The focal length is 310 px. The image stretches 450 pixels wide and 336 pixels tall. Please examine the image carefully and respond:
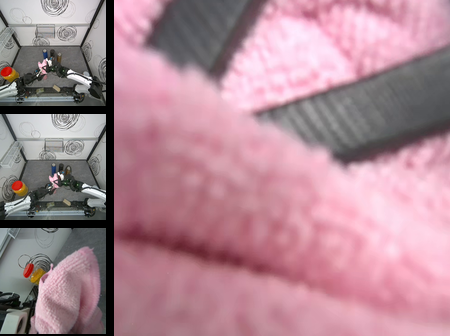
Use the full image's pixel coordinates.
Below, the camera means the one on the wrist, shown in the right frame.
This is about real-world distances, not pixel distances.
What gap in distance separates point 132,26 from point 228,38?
1.6 cm

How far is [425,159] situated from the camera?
5.4 cm

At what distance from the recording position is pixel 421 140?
5.3cm

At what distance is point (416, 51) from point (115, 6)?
5.3 cm

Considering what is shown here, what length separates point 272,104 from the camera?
5.2cm

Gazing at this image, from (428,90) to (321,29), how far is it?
2.1 cm

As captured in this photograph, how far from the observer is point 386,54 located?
0.06m

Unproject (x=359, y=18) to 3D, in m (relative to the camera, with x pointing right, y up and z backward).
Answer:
(0.014, 0.025, -0.058)

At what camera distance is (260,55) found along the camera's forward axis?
0.177 feet

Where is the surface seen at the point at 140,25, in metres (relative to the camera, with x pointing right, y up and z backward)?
(-0.024, 0.023, -0.053)

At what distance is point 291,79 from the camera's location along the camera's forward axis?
54mm

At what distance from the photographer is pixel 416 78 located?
0.173ft

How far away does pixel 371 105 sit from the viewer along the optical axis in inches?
2.06

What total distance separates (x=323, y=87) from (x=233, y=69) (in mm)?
16
